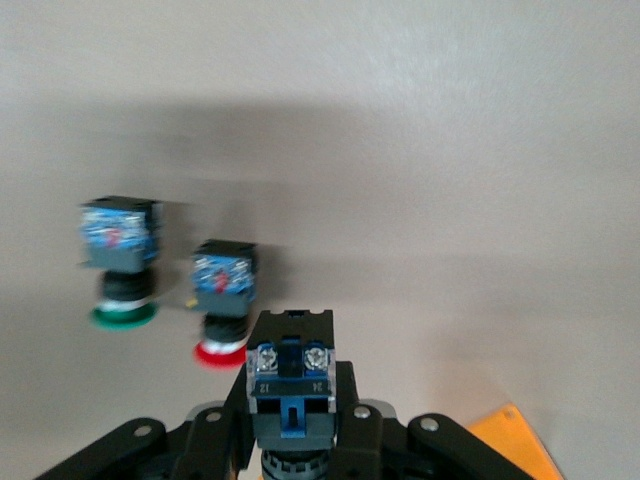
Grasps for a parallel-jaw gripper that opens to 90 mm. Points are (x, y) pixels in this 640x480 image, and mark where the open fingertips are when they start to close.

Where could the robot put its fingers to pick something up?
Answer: [[76, 234], [186, 224]]

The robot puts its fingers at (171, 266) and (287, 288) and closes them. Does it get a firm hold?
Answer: Yes

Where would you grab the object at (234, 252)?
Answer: [[186, 267], [274, 276]]

